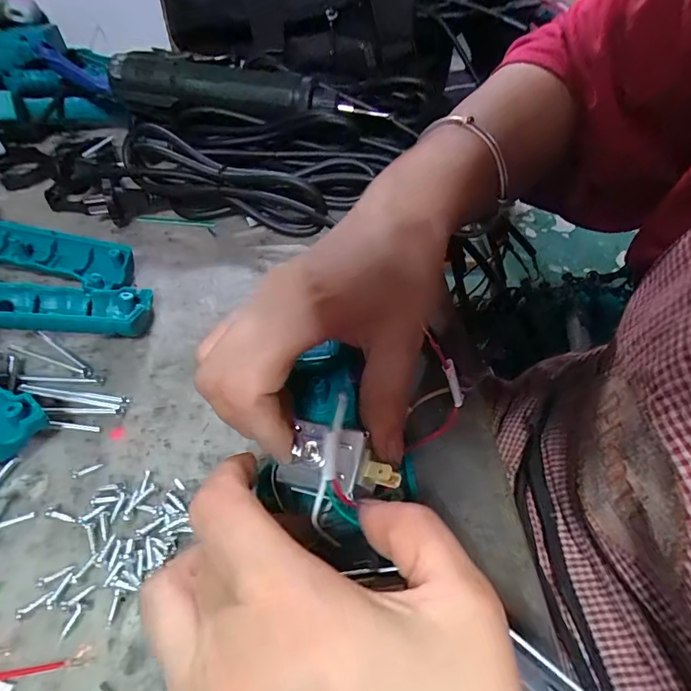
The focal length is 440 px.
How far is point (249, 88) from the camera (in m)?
0.37
